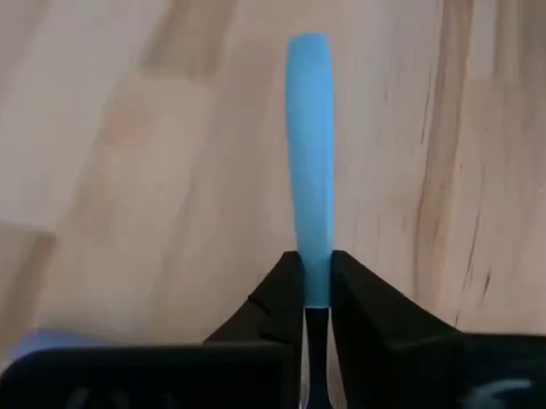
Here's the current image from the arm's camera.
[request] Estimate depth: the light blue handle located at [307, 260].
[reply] 3.8 in.
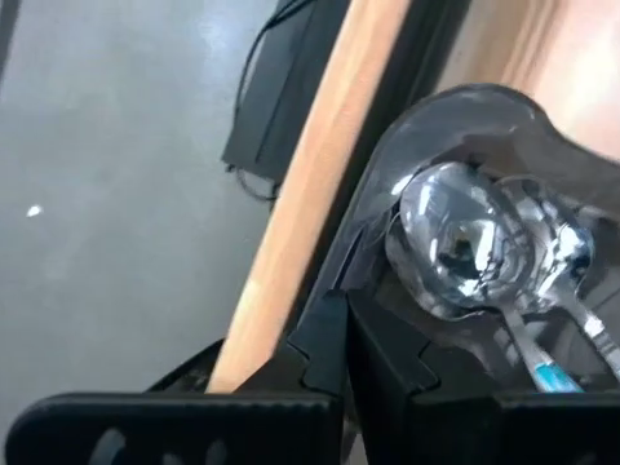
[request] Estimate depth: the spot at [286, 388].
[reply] 2.3 in.
